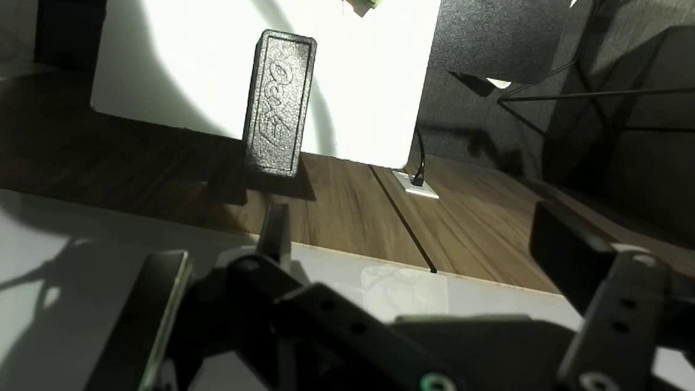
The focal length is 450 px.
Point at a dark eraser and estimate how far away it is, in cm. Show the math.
Position in the image: (280, 86)
Opposite edges: (266, 172), (289, 33)
Apparent size = sqrt((289 - 266)^2 + (172 - 33)^2) = 141 px
Actual size: about 12.7 cm
Distance = focal length * actual size / apparent size = 450 * 12.7 / 141 = 40.5 cm
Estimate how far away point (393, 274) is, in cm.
62.4
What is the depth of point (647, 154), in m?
1.39
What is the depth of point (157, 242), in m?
0.54
